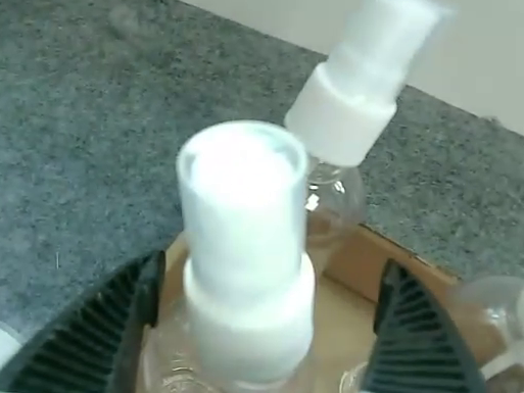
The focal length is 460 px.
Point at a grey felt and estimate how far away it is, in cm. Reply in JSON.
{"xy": [42, 87], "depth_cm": 26.5}
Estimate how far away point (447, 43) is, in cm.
26.9
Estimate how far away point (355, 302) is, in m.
0.207
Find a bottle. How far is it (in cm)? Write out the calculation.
Pixel: (344, 107)
Opposite edges: (295, 100), (379, 135)
Size in the image = √((379 - 295)² + (135 - 100)²) = 91 px
True size ≈ 2.2 cm
Distance = focal length · true size / size in the image = 460 · 2.2 / 91 = 11.1 cm
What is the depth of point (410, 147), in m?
0.268
